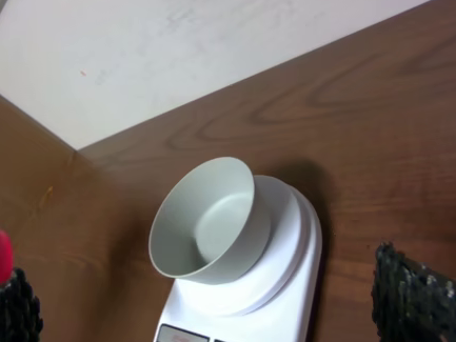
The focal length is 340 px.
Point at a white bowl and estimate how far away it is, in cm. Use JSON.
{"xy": [211, 227], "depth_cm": 34.5}
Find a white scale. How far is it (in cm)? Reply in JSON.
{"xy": [232, 322], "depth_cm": 28.5}
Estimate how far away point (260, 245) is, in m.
0.276
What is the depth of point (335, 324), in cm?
25.1
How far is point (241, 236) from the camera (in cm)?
25.4
